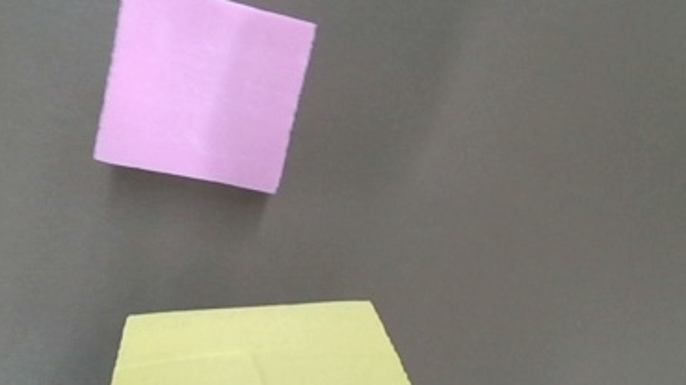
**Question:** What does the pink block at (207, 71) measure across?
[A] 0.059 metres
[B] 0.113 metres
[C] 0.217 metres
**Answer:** [A] 0.059 metres

